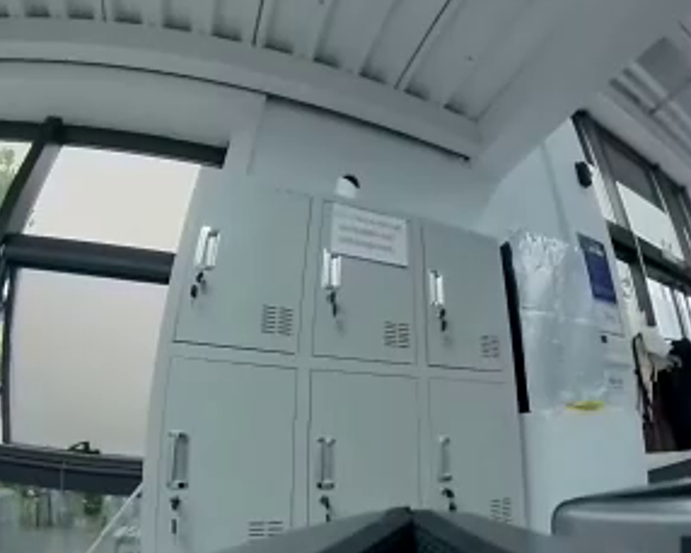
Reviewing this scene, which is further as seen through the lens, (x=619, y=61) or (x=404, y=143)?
(x=404, y=143)

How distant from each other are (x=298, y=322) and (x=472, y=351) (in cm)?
47.5

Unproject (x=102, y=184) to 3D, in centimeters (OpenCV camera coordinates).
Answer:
(-118.0, -46.3, 166.3)

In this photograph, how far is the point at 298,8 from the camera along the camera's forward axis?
1.51 metres

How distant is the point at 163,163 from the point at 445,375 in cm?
170.6

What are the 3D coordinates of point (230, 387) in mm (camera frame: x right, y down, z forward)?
(-240, 222, 724)

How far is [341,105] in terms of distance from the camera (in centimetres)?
175.1

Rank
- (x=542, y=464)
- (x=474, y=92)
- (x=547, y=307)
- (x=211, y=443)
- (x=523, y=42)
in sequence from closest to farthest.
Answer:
(x=211, y=443) < (x=542, y=464) < (x=547, y=307) < (x=523, y=42) < (x=474, y=92)

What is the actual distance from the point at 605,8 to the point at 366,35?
1043 millimetres

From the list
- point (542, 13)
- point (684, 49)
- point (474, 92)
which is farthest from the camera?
point (684, 49)

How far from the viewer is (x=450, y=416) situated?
834mm

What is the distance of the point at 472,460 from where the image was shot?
79.9 cm

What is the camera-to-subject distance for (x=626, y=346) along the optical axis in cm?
185.8

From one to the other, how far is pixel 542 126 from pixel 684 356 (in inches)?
67.82

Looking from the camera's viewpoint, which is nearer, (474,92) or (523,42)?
(523,42)

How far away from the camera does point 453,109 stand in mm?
1944

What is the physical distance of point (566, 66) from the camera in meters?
1.32

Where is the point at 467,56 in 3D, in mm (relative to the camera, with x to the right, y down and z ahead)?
(563, -1111, 1636)

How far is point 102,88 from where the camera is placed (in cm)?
155.2

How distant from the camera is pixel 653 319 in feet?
8.23

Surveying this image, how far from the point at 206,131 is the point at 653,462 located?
8.435ft

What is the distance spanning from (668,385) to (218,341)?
2590 mm

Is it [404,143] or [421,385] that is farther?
[404,143]
